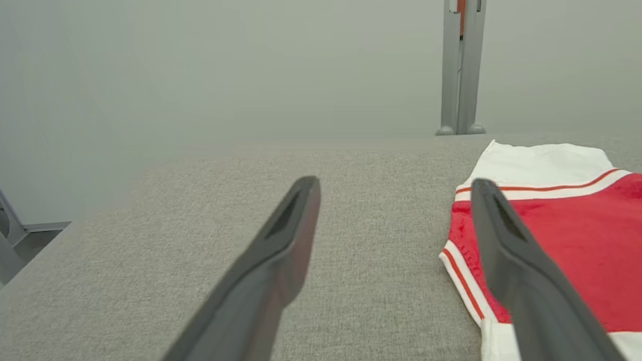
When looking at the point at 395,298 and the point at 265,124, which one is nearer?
the point at 395,298

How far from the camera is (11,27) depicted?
74.6 cm

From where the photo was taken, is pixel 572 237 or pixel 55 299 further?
pixel 55 299

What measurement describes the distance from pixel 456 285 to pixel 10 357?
11.41 inches

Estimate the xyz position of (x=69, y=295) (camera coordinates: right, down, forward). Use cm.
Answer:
(-18.4, 8.5, 30.9)

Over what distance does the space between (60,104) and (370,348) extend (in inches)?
33.10

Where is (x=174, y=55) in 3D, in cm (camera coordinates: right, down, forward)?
(-26.8, -23.4, 74.7)

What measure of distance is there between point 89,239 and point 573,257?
1.318ft

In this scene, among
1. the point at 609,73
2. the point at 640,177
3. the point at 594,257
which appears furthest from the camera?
the point at 609,73

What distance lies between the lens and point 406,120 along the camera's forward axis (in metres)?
0.771

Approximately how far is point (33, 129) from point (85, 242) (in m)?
0.628

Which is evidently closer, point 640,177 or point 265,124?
point 640,177

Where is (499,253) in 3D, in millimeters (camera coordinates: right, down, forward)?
(38, 16, 76)

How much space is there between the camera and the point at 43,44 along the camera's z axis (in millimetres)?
758

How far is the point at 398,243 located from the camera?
28.5 cm

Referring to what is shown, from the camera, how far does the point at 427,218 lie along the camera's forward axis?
305 millimetres

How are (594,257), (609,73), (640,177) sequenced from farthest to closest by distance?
(609,73), (640,177), (594,257)

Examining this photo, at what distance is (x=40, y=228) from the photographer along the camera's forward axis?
989 millimetres

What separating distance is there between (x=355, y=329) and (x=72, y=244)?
0.284m

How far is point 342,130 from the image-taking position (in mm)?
791

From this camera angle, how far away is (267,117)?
0.794 metres

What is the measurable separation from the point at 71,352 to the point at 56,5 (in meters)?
0.693

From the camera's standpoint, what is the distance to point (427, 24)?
67.0cm
